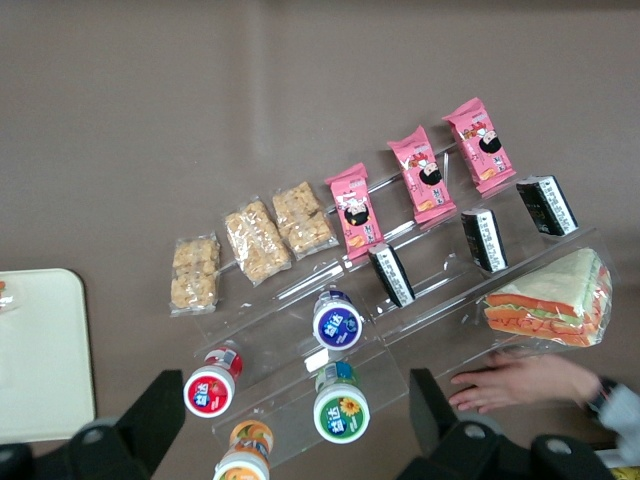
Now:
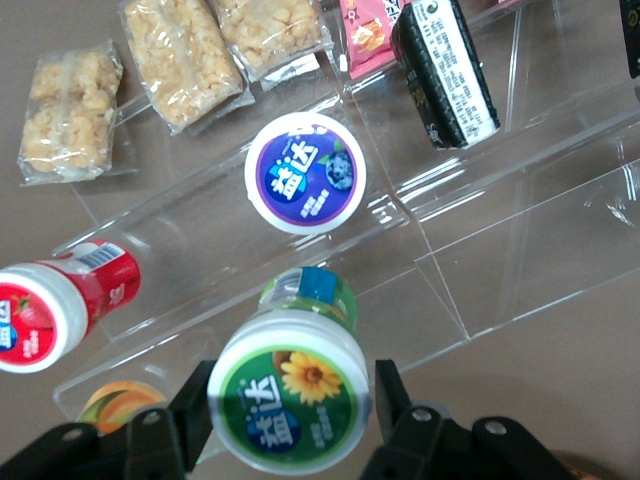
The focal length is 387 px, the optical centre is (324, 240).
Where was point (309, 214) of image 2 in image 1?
[339, 342]
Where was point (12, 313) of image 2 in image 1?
[208, 389]
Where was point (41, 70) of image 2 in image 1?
[178, 250]
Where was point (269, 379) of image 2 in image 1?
[336, 407]
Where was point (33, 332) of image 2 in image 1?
[217, 397]
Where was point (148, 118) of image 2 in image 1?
[230, 270]
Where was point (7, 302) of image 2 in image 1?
[207, 384]
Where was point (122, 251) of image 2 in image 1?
[234, 353]
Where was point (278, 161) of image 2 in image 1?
[327, 322]
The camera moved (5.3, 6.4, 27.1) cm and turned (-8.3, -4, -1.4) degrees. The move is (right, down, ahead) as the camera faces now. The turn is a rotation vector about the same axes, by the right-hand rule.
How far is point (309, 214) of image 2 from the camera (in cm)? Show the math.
Same point in image 1: (339, 342)
Lens distortion: small
Corrected for the turn = (339, 342) rotated by (8.3, 4, 1.4) degrees = (364, 285)
Disparity in y = 285 - 214 = 71 px
Pixels from centre = 285 - 240 = 45 px
Depth = (focal length * move down - pixels from centre * move ahead) / disparity = (387 * 6.4 - 45 * 27.1) / 71 = (2476.8 - 1219.5) / 71 = 1257.3 / 71 = 17.7 cm
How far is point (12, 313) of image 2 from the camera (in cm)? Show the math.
Same point in image 1: (208, 389)
Lens distortion: small
Corrected for the turn = (208, 389) rotated by (8.3, 4, 1.4) degrees = (238, 323)
Disparity in x = 238 - 12 = 226 px
Pixels from centre = 238 - 324 = -86 px
Depth = (focal length * move right - pixels from centre * move ahead) / disparity = (387 * 5.3 - (-86) * 27.1) / 226 = (2051.1 - (-2330.6)) / 226 = 4381.7 / 226 = 19.4 cm
